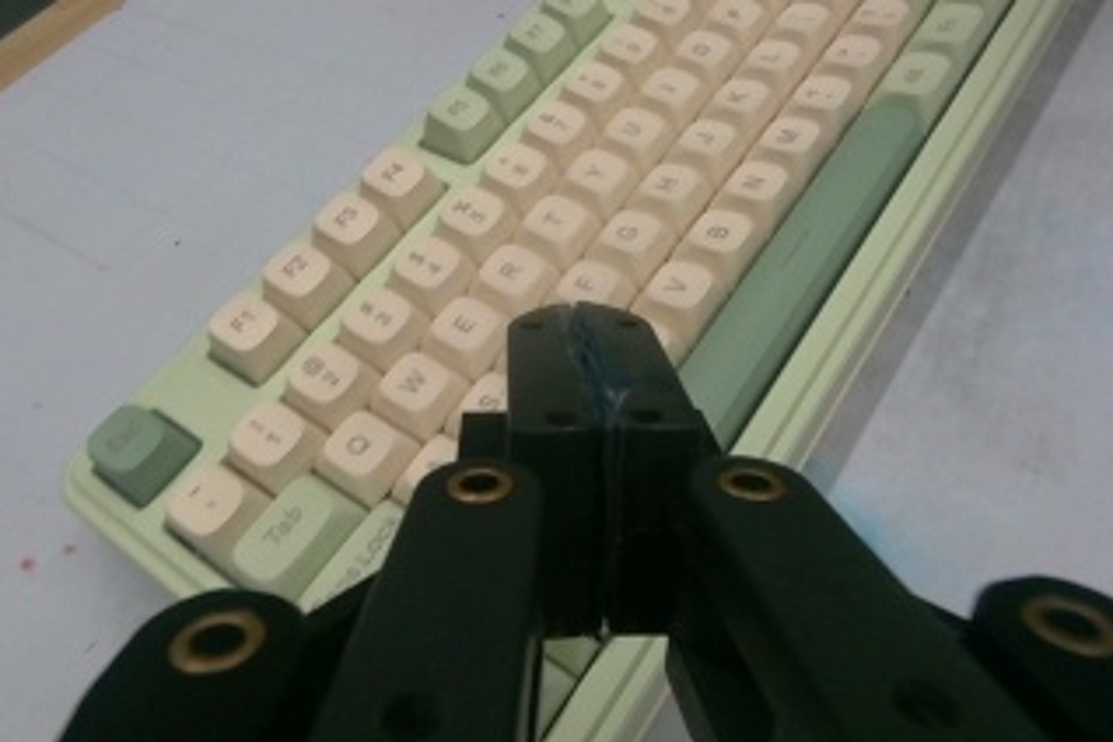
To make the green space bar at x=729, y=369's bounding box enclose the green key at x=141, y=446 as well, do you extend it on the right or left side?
left
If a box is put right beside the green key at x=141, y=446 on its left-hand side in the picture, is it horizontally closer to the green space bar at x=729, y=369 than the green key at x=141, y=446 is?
no
